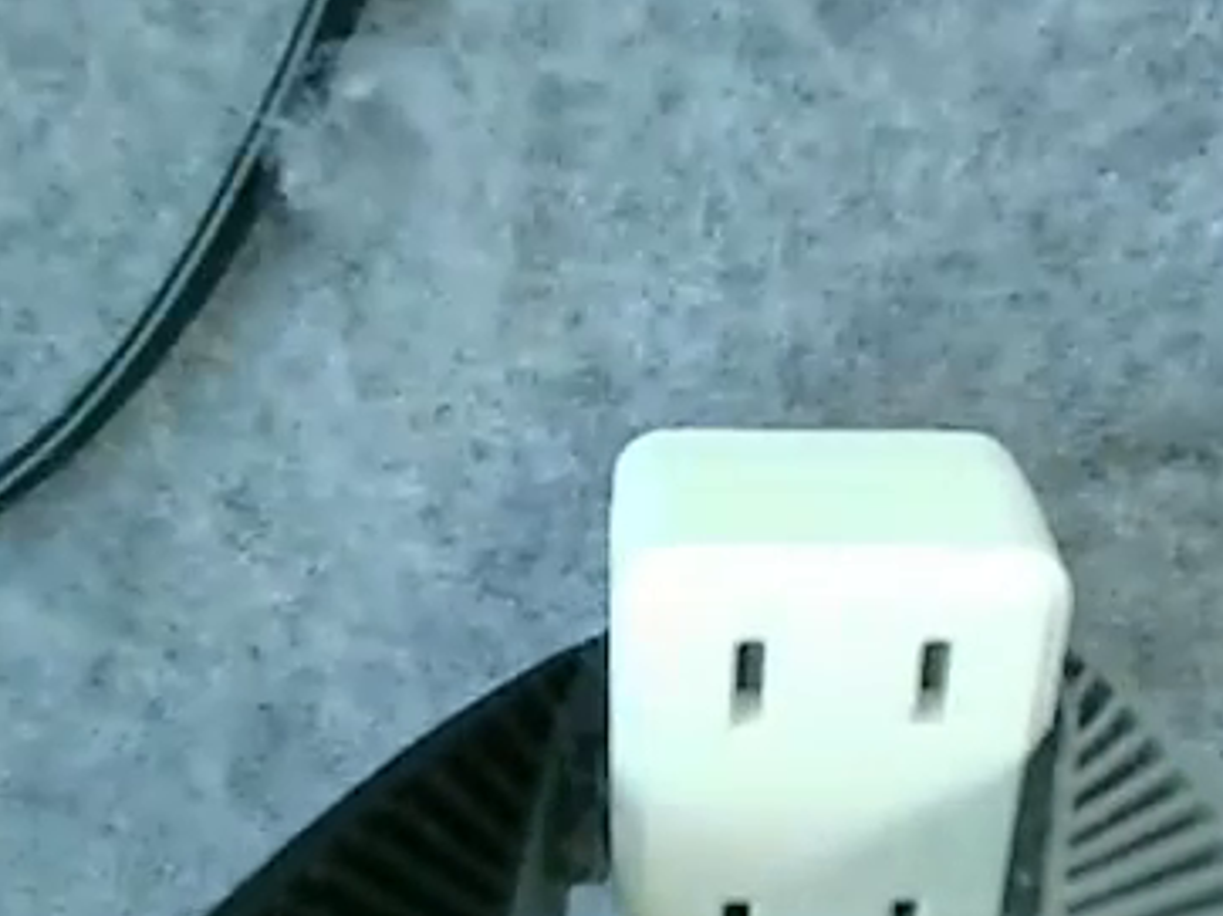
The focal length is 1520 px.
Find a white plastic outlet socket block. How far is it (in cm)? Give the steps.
Position in the image: (842, 599)
Opposite edges: (611, 761), (1023, 768)
Size in pixels = √((1023 − 611)² + (768 − 761)²) = 412 px
True size ≈ 3.0 cm
Distance = focal length × true size / size in pixels = 1520 × 3.0 / 412 = 11.1 cm
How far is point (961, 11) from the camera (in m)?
0.12
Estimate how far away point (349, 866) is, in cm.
10.1
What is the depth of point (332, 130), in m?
0.13
